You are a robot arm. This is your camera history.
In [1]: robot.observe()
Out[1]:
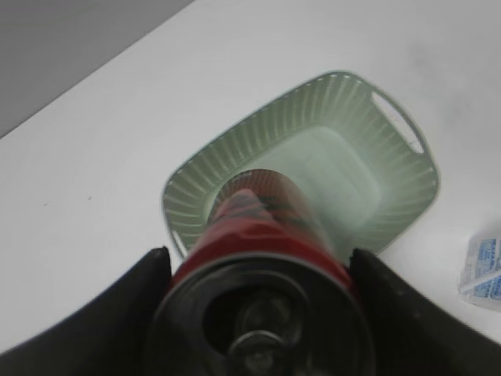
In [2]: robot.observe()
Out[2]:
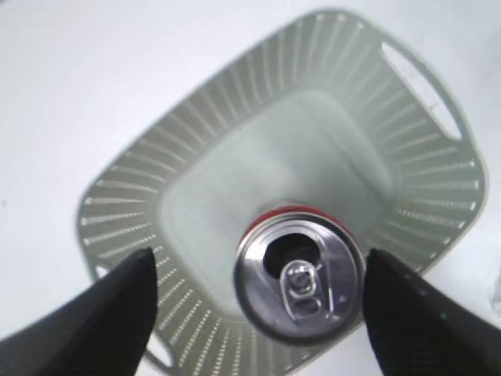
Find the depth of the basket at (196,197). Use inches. 11.7
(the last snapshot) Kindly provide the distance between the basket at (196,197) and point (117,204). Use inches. 2.7
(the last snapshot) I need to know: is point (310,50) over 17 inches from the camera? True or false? false
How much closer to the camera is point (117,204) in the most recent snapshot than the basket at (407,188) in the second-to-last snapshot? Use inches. 4.4
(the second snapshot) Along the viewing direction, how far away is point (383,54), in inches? 8.6
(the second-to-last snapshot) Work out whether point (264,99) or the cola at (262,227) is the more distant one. point (264,99)
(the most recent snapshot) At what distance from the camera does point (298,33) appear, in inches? 8.9
